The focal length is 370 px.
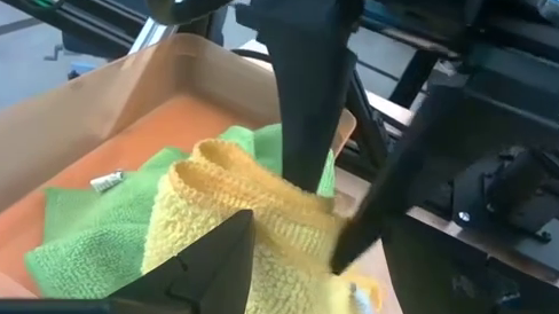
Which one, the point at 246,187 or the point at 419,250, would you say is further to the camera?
the point at 246,187

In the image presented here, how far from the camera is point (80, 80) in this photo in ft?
0.868

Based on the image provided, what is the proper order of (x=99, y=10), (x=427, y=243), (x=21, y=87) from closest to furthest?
(x=427, y=243) < (x=99, y=10) < (x=21, y=87)

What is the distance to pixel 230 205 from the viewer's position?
0.361ft

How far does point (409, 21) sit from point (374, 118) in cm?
24.6

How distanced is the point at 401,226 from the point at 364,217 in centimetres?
2.0

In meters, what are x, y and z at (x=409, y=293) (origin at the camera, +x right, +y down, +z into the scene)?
(0.031, 0.033, 0.088)

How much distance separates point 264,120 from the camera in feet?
1.230

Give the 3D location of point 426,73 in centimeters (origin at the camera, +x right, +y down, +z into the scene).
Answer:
(49.3, -27.8, 123.2)

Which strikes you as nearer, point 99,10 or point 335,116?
point 335,116

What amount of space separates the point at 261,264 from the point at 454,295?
5.6cm

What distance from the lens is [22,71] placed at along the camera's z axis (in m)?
1.625

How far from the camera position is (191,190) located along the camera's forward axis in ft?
0.359

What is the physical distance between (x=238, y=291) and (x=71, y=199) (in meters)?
0.225

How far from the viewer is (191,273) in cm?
6.6

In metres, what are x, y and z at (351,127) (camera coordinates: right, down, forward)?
(0.061, -0.025, 0.314)

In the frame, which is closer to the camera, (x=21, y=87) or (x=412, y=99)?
(x=412, y=99)

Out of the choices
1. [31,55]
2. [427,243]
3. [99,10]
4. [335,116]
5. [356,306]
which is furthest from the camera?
[31,55]

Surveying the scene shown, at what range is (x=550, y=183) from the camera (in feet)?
1.004

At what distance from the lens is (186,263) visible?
0.070 m

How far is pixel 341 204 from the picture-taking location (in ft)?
1.106

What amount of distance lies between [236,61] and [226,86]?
30mm
